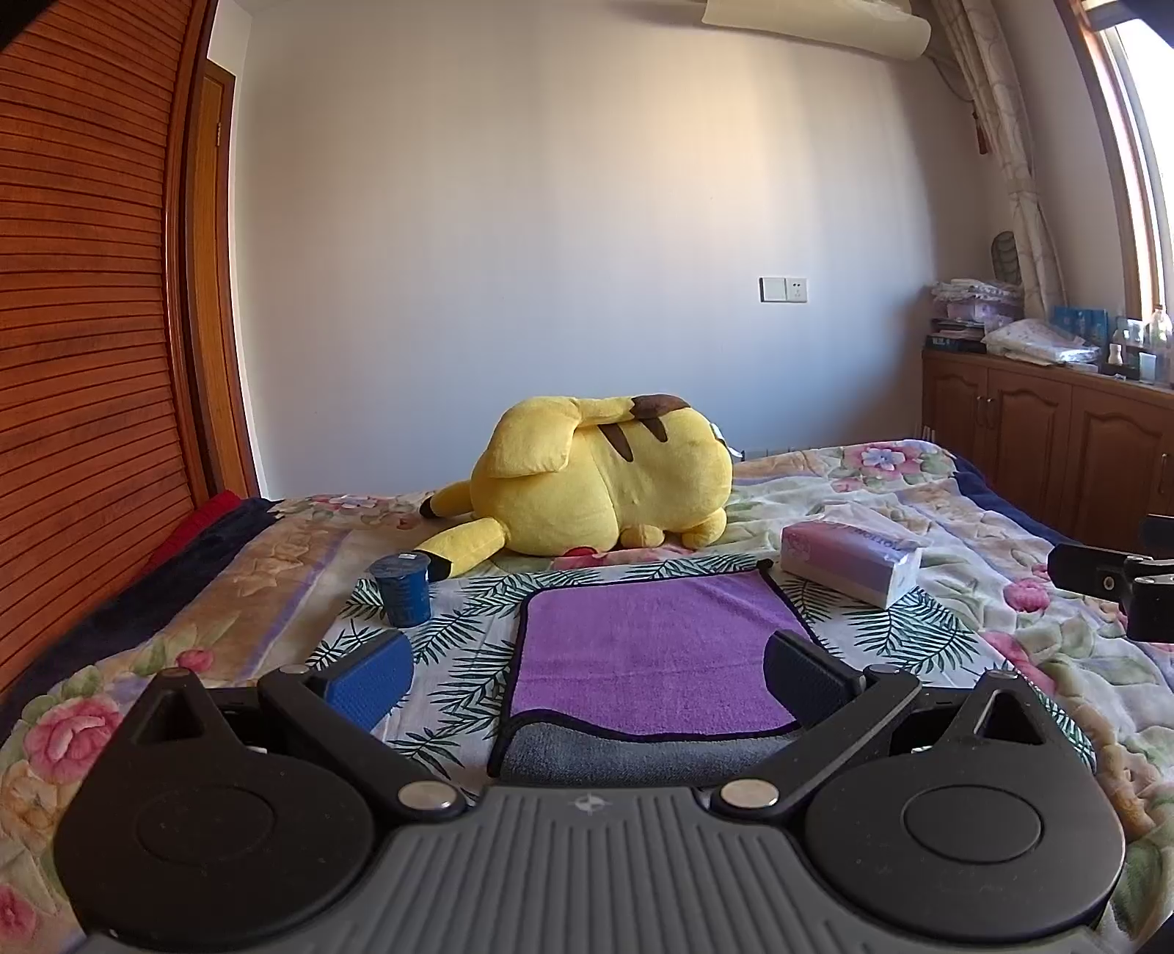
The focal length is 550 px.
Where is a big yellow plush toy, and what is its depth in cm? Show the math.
Pixel: (569, 472)
Edges: (562, 397), (580, 547)
Apparent size = √((580 − 562)² + (547 − 397)²) = 151 px
Actual size ≈ 21.6 cm
Depth = focal length × actual size / apparent size = 550 × 21.6 / 151 = 78.7 cm
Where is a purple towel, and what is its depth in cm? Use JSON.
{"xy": [658, 660], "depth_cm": 47.8}
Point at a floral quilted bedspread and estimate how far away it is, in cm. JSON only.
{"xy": [287, 591], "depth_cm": 63.9}
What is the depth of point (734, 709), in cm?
40.4
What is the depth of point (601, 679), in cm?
45.8
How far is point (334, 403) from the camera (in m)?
1.729
